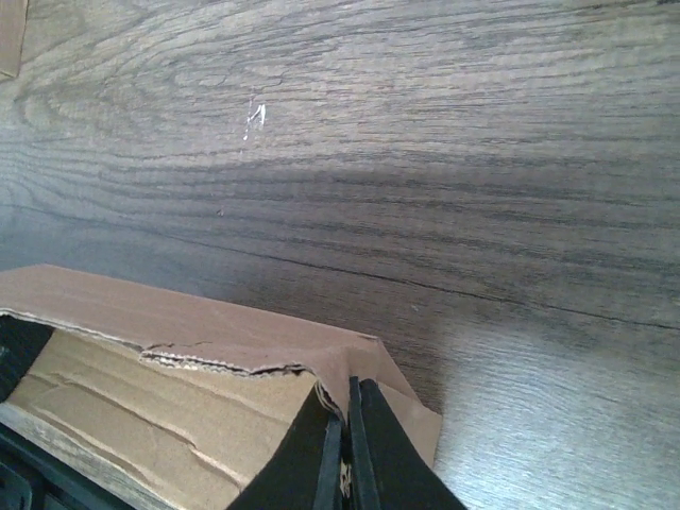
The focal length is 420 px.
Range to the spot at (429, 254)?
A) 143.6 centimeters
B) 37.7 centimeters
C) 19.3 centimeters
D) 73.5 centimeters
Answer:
C
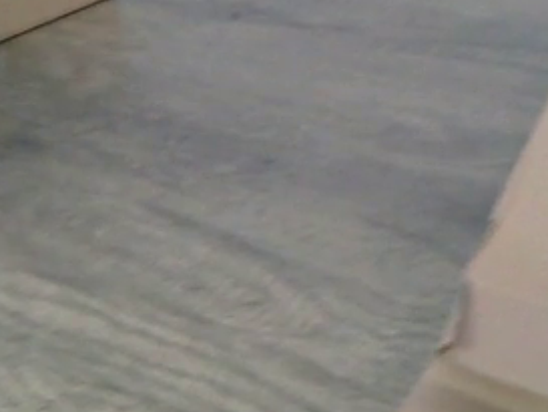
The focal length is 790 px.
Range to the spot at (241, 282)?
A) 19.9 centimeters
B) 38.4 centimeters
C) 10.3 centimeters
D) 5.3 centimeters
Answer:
B
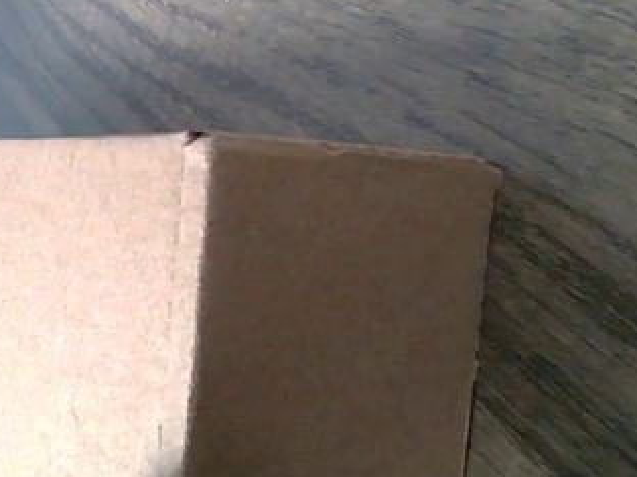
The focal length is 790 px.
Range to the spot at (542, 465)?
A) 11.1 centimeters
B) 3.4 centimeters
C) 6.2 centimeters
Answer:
A
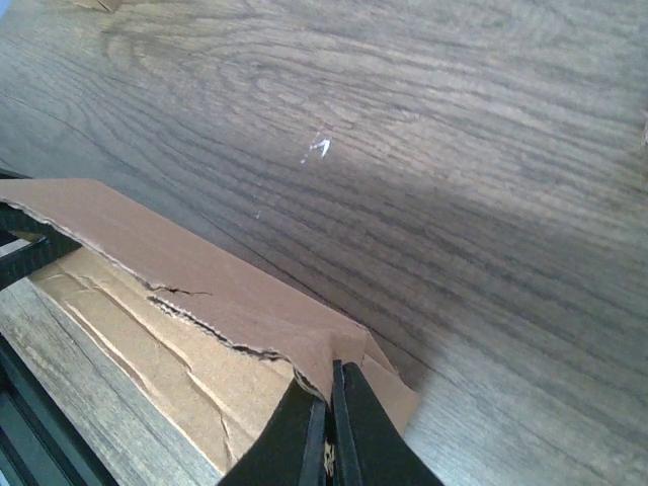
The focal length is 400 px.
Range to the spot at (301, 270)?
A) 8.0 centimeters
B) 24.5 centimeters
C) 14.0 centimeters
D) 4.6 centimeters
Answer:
B
